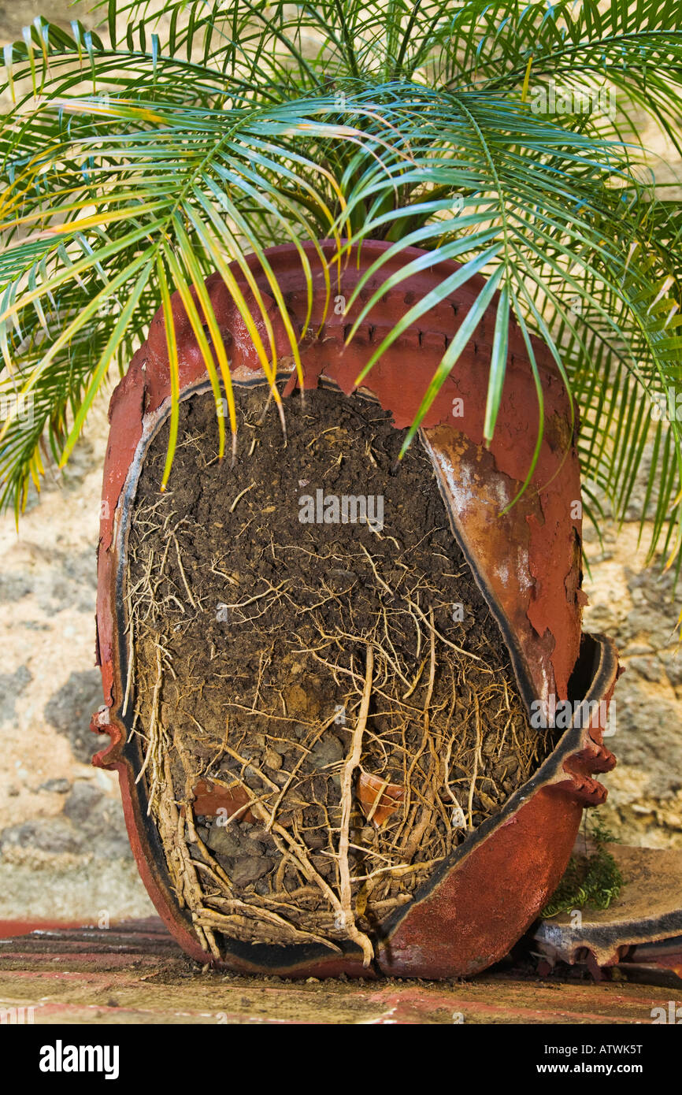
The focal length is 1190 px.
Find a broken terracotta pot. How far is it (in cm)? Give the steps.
Pixel: (493, 554)
Edge pixels: (328, 247), (465, 970)
Size in pixels = √((465 − 328)² + (970 − 247)²) = 736 px
Actual size ≈ 41.0 cm
Distance from the camera = focal length × actual size / size in pixels = 1190 × 41.0 / 736 = 66.3 cm
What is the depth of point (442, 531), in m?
0.65
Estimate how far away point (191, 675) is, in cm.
66.1
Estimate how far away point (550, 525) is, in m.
0.68
